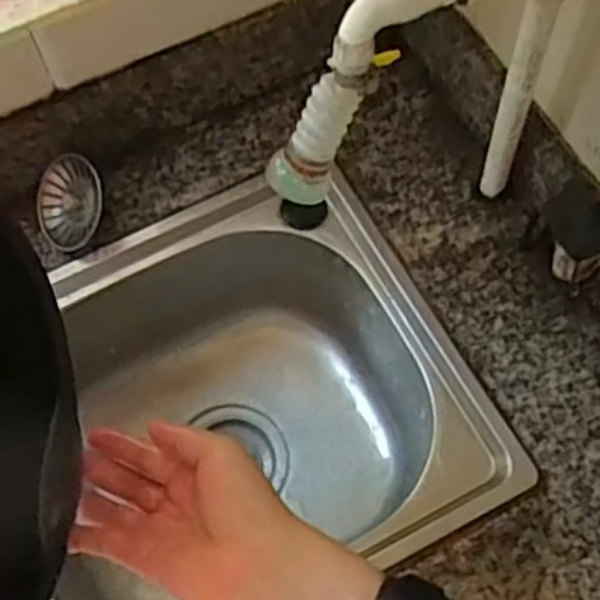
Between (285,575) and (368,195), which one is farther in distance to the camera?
(368,195)

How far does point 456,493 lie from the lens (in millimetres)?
586

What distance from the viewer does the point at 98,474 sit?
1.541 feet

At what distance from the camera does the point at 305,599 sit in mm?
371

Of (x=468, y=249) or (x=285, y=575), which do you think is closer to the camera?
(x=285, y=575)

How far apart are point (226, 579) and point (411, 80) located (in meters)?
0.488

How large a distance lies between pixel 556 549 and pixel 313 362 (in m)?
0.311

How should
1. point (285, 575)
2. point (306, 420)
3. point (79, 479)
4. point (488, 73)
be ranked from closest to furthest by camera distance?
point (285, 575)
point (79, 479)
point (488, 73)
point (306, 420)

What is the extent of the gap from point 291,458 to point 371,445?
0.078 meters

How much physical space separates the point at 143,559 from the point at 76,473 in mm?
75

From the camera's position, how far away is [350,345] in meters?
0.764

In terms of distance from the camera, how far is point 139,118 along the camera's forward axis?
2.214 ft

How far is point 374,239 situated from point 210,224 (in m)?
0.140

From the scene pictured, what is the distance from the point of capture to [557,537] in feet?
1.855

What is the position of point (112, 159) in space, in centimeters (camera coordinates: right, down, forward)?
(-16.0, -12.0, 70.1)

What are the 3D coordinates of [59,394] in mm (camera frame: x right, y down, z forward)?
(-141, 56, 476)

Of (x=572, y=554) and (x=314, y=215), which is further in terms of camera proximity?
(x=314, y=215)

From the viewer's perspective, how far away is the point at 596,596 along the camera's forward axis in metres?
0.547

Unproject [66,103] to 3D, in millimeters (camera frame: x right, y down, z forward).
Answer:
(-182, -153, 642)

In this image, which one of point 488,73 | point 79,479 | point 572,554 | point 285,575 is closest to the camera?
point 285,575

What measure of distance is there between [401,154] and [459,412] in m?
0.229

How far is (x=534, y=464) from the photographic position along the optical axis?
58.7 centimetres

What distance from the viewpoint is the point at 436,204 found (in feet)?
2.227
